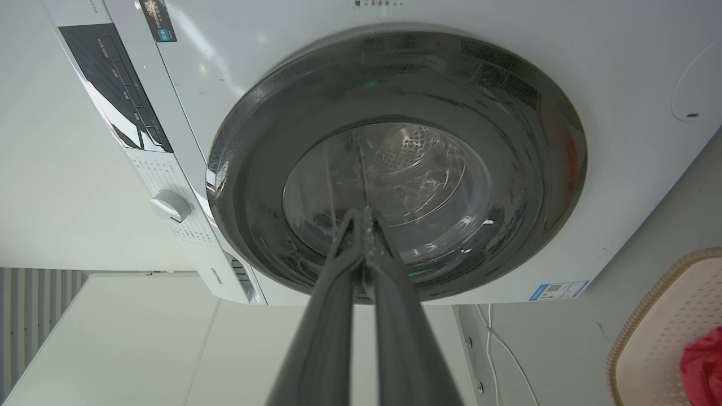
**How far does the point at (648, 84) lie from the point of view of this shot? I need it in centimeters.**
roughly 31.8 cm

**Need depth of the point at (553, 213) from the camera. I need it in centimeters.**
roughly 37.7 cm

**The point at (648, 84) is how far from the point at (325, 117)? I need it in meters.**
roughly 0.391 m

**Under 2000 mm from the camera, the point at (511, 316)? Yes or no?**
yes

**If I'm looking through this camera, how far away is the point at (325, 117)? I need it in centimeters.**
roughly 28.6 cm

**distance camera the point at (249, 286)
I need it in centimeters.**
roughly 55.3 cm

